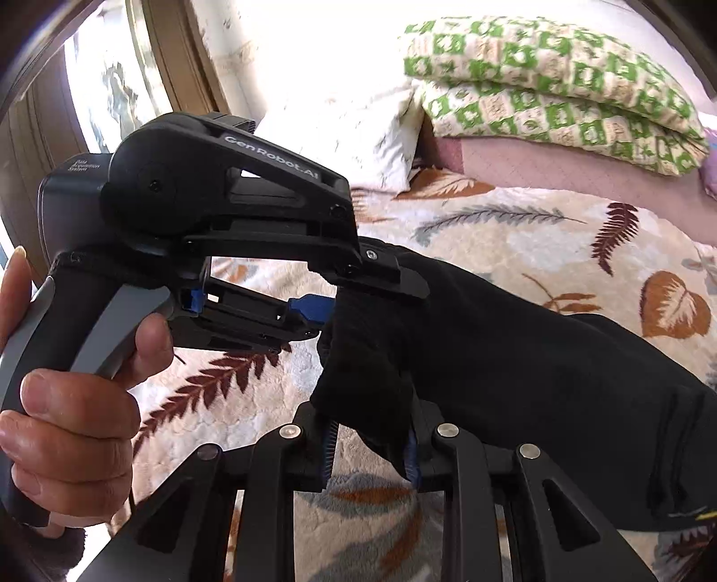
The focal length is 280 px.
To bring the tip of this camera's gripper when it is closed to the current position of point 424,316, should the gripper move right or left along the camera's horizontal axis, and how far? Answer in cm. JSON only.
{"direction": "right", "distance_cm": 2.7}

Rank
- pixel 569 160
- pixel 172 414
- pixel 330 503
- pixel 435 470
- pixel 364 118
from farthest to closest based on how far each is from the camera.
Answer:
pixel 364 118
pixel 569 160
pixel 172 414
pixel 330 503
pixel 435 470

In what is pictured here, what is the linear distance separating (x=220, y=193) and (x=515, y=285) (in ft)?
0.819

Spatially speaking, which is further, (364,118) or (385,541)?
(364,118)

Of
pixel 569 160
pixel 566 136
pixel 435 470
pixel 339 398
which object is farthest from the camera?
pixel 569 160

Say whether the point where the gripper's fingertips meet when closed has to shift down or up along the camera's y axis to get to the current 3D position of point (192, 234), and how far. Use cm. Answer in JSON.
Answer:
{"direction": "up", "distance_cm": 6.1}

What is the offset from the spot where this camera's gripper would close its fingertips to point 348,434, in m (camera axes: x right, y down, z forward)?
(-0.013, 0.050, 0.044)

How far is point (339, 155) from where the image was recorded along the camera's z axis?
0.412m

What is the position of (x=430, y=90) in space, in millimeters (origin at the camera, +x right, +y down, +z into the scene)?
(109, -363, 346)

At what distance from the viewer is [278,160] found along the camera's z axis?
68 millimetres

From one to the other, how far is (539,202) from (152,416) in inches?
22.32

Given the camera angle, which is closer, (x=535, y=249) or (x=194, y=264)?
(x=194, y=264)

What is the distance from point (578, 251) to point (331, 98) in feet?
2.020

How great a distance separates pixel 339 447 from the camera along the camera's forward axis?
167 mm

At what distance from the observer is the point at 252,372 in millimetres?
222

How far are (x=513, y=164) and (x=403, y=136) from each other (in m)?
0.193

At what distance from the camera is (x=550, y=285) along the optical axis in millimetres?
224

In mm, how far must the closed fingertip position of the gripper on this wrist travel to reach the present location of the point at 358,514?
89

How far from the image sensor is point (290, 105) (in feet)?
1.675

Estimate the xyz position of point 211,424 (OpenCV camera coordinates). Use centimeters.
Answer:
(-12.7, 9.6, 18.8)

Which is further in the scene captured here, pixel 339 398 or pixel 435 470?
pixel 339 398

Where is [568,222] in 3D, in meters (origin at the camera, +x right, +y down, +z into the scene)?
(0.279, -0.118, 0.291)

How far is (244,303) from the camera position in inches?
4.57

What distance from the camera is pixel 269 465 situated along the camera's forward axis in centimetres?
6.4

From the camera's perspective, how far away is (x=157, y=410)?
0.200m

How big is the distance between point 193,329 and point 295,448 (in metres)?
0.077

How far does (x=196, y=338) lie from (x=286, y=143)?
0.474m
